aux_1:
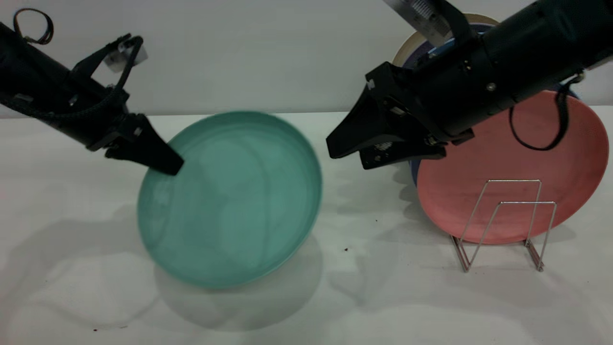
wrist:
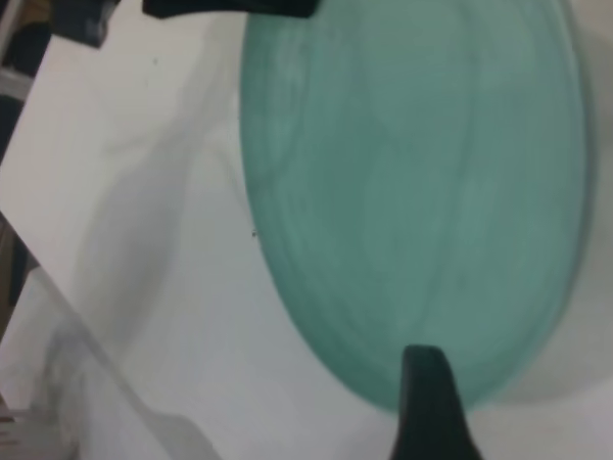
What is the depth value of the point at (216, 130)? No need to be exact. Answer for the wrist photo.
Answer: 19 in
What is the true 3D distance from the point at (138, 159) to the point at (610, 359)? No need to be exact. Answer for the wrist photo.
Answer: 16 in
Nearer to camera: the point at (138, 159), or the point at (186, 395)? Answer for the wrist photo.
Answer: the point at (186, 395)
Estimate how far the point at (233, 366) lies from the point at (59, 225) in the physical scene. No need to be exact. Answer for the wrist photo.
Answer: 11 in
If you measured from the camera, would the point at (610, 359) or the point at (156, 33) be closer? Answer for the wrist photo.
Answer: the point at (610, 359)
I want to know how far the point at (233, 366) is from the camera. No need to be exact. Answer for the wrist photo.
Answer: 17 in
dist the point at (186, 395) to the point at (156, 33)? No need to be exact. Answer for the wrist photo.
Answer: 13 in
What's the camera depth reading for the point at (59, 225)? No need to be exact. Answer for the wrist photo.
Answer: 24 in
